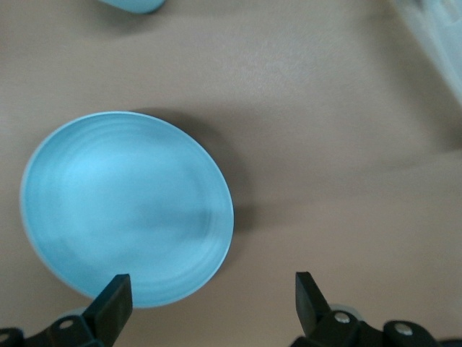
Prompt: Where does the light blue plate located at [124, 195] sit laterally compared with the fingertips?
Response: 9.6 centimeters to the left

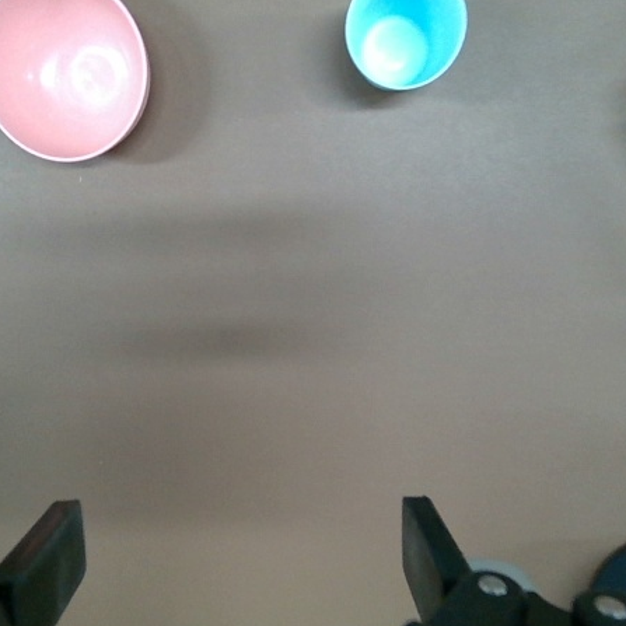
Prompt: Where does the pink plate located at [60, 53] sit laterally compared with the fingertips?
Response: 16.7 centimeters to the left

